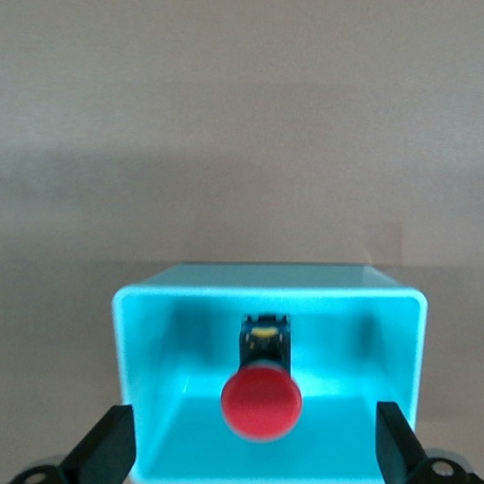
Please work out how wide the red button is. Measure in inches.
Side to side, the width of the red button is about 1.4 in.
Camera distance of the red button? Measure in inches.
The red button lies at roughly 7.2 in from the camera.
